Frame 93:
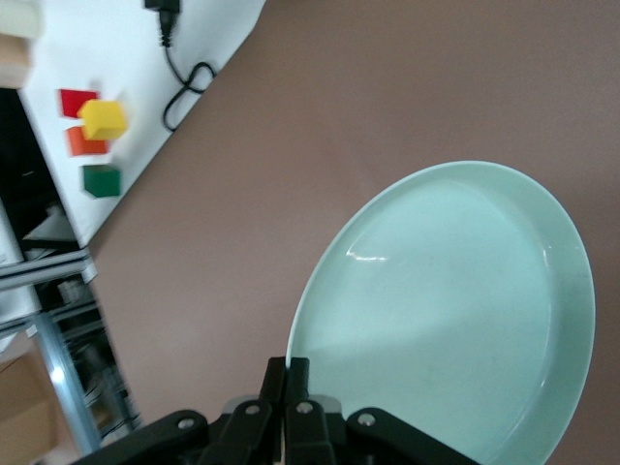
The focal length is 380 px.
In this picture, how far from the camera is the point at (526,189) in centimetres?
about 16.9 centimeters
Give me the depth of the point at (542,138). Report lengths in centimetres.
about 27.0 centimeters
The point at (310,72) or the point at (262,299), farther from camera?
the point at (262,299)
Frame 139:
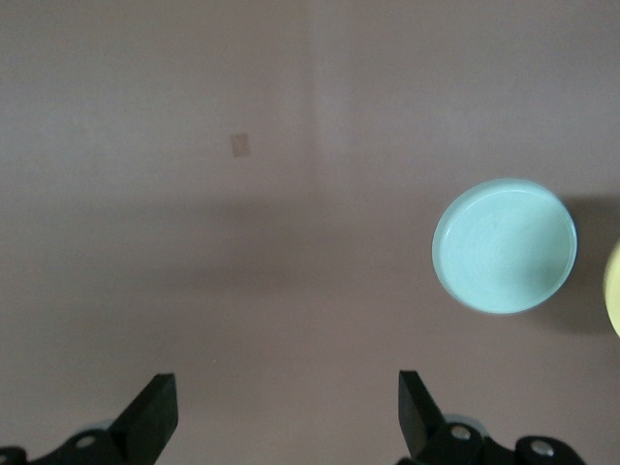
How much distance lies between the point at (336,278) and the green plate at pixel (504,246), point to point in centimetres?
about 22.1 centimeters
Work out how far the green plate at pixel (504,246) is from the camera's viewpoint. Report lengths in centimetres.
about 47.9 centimeters
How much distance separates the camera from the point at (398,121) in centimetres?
about 47.0 centimeters
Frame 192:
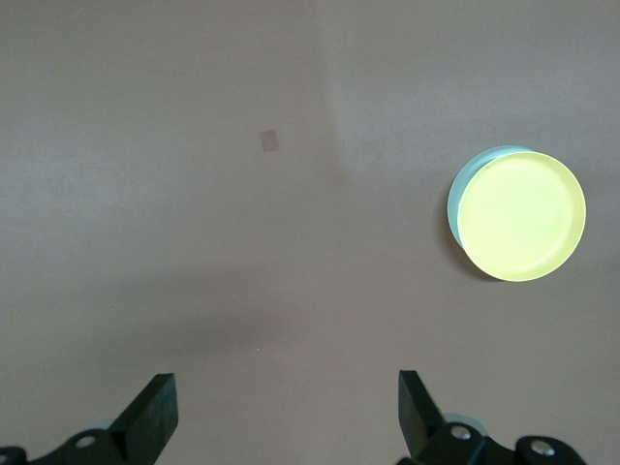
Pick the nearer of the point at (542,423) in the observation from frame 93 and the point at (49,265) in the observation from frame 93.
the point at (542,423) in the observation from frame 93
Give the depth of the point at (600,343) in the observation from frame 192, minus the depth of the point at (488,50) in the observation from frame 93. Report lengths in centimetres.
30.8 centimeters
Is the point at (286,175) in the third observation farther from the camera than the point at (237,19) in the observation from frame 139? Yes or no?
yes
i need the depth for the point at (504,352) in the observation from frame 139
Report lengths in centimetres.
about 52.0 centimeters
